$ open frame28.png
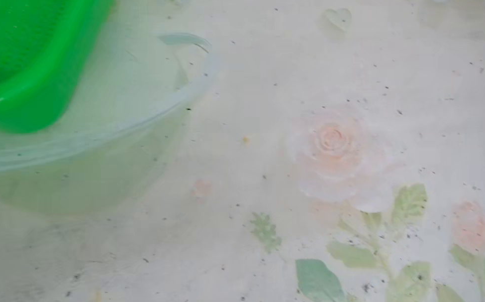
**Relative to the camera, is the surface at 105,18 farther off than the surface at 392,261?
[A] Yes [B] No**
[A] Yes

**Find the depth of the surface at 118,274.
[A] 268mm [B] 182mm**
[A] 268mm

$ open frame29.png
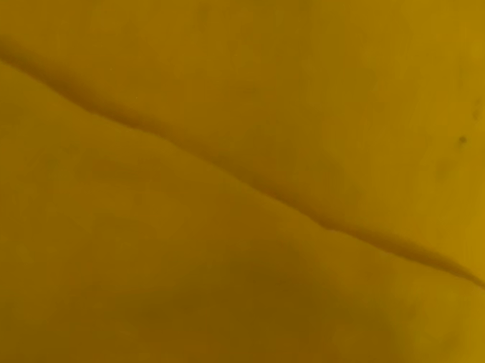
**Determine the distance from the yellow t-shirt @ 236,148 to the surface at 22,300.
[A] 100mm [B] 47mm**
[B] 47mm

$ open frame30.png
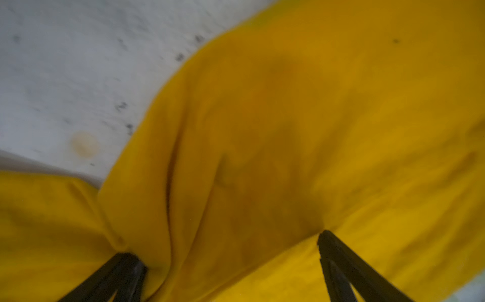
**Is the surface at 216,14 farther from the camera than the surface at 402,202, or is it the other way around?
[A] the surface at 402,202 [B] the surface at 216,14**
[A] the surface at 402,202

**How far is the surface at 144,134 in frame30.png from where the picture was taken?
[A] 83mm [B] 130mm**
[A] 83mm

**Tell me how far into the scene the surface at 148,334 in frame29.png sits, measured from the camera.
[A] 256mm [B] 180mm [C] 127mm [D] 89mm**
[D] 89mm

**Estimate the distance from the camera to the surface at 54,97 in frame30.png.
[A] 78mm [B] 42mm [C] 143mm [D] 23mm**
[A] 78mm

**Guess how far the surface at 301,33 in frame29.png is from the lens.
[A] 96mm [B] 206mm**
[A] 96mm

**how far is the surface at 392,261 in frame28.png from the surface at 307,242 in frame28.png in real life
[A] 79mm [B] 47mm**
[A] 79mm

